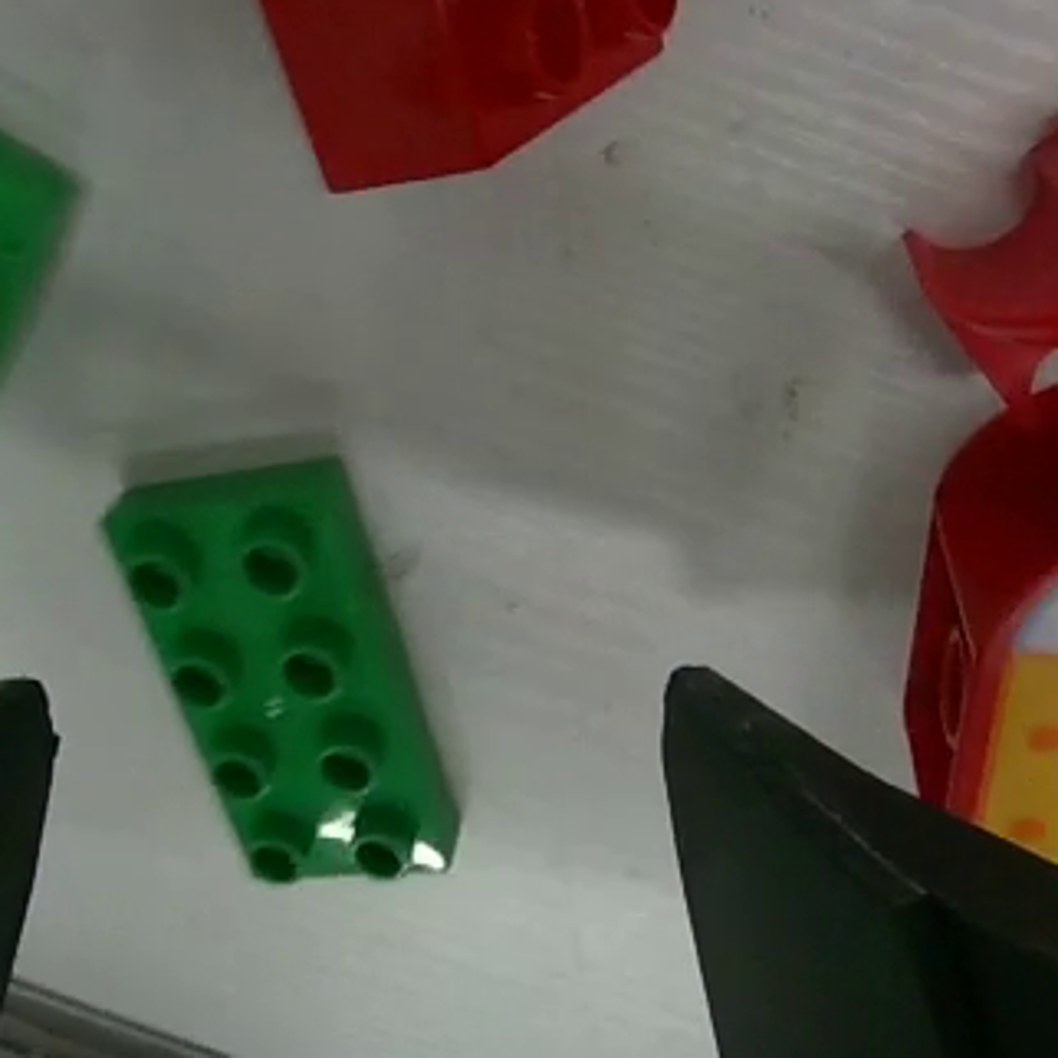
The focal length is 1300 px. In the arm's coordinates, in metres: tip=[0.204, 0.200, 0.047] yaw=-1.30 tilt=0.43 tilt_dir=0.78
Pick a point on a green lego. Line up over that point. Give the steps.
Green lego: pixel (251, 573)
Where the gripper would land: (404, 583)
Error right in the image ≈ -0.017 m
Error up in the image ≈ 0.005 m
Image right, in the arm's axes = (cos(yaw), sin(yaw)) = (cos(-1.30), sin(-1.30)) = (0.267, -0.964)
Image up, in the arm's axes = (-sin(yaw), cos(yaw)) = (0.964, 0.267)
Move = error right · image right + error up · image up = -0.017 · (0.267, -0.964) + 0.005 · (0.964, 0.267) = (0.000, 0.018) m
New position = tip + move = (0.204, 0.200) + (0.000, 0.018) = (0.204, 0.218) m
Distance to move = √(0.000² + 0.018²) = 0.018 m
Lined up already (within 0.02 m)? 0.018 < 0.02, so yes
